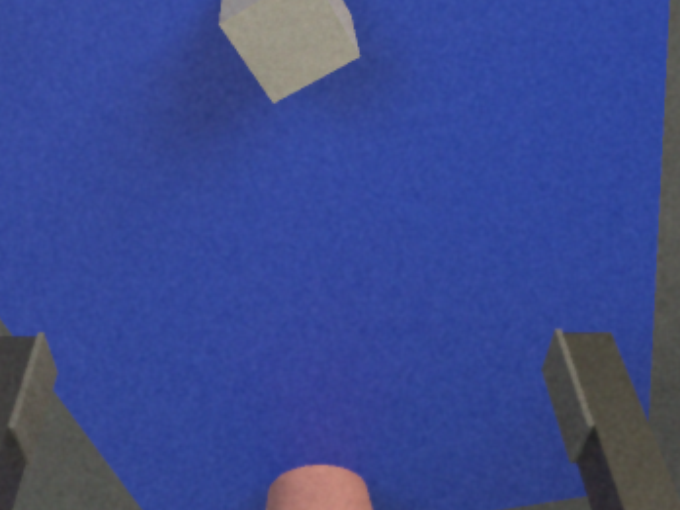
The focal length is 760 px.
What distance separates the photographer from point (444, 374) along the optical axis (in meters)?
0.368

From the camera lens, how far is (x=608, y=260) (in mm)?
328

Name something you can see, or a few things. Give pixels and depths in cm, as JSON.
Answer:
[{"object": "block", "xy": [288, 20], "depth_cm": 21.3}]

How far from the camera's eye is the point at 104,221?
0.292 meters

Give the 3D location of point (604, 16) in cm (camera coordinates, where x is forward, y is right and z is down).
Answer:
(25.4, 8.6, -7.8)

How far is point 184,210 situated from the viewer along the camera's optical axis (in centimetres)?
29.1

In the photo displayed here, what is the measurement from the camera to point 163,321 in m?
0.331

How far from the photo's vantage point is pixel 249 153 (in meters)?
0.277

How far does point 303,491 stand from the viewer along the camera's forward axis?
0.398 metres

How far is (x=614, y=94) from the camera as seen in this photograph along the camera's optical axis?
27.4 centimetres
